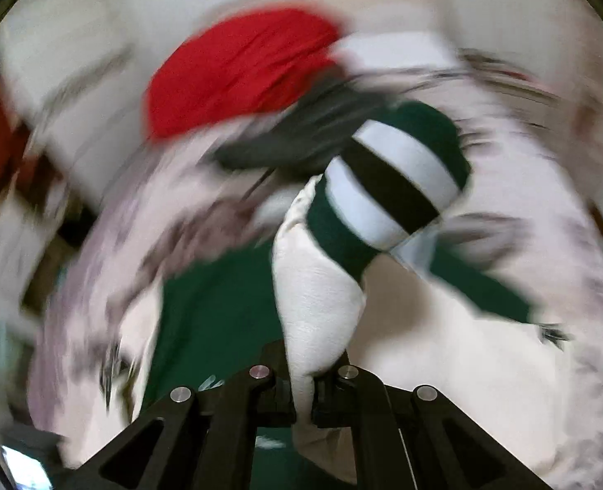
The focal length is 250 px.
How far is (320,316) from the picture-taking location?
70 mm

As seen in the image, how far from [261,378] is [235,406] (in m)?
0.01

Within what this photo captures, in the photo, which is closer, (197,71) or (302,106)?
(302,106)

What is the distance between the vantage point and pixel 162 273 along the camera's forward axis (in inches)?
14.56

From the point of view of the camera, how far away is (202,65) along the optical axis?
703mm

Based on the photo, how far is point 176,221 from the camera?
448 mm

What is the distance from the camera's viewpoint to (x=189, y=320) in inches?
10.17

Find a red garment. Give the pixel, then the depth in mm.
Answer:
[242,83], 666 mm

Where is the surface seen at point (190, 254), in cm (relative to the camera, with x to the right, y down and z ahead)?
(-18.0, 1.4, 38.5)

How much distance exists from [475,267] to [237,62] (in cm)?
87.6

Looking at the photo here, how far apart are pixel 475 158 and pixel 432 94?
0.35m

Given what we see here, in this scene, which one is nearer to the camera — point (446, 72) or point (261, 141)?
point (261, 141)

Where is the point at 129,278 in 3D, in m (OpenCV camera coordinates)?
(-0.309, 0.059, 0.380)

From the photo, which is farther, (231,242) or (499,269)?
(231,242)

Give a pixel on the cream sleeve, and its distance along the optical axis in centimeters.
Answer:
(319, 306), 7.0 centimeters

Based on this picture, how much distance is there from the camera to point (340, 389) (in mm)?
69

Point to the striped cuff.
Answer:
[391,190]

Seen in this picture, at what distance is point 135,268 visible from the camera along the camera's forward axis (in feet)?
1.28

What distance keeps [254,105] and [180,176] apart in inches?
12.36

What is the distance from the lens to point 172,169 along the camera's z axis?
0.59 metres
